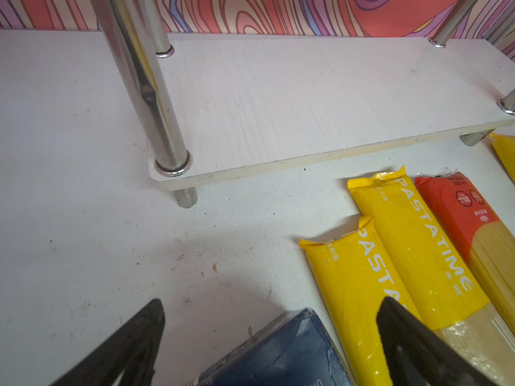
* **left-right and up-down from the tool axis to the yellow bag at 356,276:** right by 8.3 cm, down by 7.3 cm
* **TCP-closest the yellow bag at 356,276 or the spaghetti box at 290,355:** the spaghetti box
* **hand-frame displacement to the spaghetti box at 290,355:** right by 1.3 cm, down by 5.2 cm, forward by 1.1 cm
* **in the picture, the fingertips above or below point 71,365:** above
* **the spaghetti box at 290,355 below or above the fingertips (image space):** below
